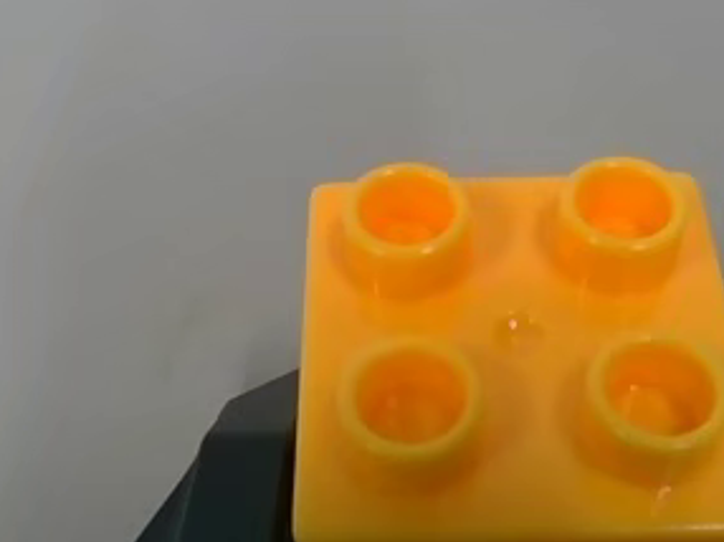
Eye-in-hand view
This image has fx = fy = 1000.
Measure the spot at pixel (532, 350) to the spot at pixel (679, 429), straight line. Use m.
Approx. 0.012 m.

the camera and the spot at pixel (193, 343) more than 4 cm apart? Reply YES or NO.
YES.

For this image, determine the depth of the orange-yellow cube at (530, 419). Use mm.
Approx. 68 mm.

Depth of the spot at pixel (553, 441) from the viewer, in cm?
Approx. 6.6 cm.

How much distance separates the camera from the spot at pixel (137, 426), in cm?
Approx. 10.6 cm.

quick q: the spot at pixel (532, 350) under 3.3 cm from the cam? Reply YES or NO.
NO.

